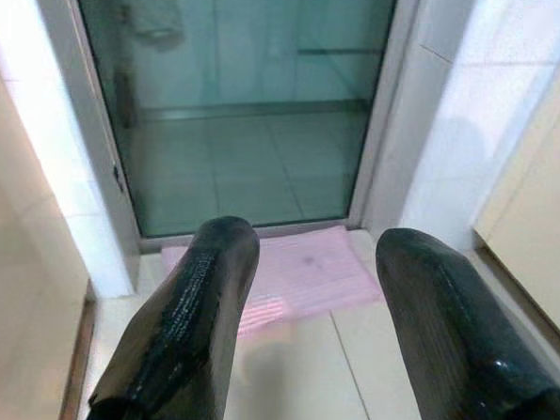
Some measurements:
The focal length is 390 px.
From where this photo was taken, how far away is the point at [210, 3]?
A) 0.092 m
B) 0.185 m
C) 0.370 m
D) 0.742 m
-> D
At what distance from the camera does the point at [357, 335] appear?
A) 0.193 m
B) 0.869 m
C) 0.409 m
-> B
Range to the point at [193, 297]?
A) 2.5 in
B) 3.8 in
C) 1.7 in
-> A
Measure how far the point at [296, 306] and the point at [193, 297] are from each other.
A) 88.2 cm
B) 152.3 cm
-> A
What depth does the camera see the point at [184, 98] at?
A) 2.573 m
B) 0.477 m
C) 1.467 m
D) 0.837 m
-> D
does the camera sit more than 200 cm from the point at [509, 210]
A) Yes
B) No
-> B
